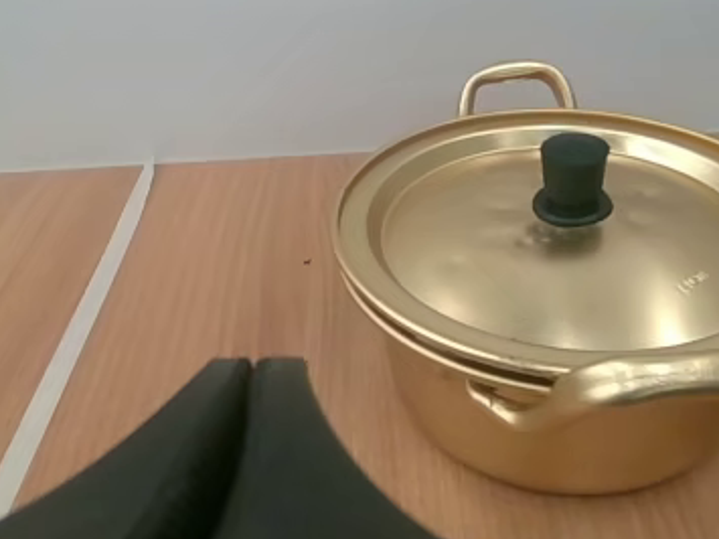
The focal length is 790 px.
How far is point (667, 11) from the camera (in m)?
0.45
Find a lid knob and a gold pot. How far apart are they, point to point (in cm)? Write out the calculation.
Lid knob: at (572, 199), depth ≈ 27.1 cm
Gold pot: at (586, 282), depth ≈ 24.9 cm
Difference in the image plane ≈ 2.7 cm
Depth difference = 27.1 − 24.9 = 2.2 cm
Total distance = √(difference in the image plane² + depth difference²) = √(2.7² + 2.2²) = 3.5 cm
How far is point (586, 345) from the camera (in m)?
0.23
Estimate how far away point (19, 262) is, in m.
0.42
